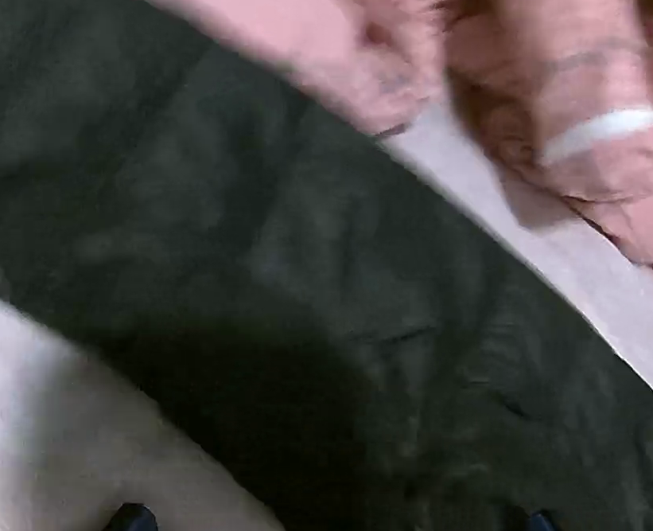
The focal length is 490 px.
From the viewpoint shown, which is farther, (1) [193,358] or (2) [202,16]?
(2) [202,16]

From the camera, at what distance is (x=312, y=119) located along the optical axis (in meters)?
0.175

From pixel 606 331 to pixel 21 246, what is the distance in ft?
1.087

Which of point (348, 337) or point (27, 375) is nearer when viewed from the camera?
point (27, 375)

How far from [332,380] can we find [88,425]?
0.066 m

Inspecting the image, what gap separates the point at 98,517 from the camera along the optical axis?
0.302ft

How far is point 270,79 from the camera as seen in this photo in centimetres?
17.2

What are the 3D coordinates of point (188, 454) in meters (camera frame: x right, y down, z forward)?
(-0.036, 0.047, 0.113)

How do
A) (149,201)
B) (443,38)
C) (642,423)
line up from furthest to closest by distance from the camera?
(443,38) → (642,423) → (149,201)

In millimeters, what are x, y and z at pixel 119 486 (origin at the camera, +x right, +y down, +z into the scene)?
(-50, 50, 99)

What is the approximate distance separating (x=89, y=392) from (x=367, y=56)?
0.211 metres

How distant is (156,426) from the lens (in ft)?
0.372

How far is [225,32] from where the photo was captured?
0.190 m

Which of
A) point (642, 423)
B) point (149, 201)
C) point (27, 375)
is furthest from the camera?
point (642, 423)

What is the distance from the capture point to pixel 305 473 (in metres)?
0.118

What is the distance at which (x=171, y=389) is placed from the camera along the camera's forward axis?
11.7cm

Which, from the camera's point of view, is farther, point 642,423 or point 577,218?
point 577,218

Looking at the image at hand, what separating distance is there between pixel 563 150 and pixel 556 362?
0.139m

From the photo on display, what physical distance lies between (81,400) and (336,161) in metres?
0.114

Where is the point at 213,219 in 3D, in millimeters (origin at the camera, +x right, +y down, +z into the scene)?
(-32, -14, 137)

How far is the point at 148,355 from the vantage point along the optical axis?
118 millimetres

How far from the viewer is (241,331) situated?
12.8cm

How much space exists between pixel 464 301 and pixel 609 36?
0.196 metres
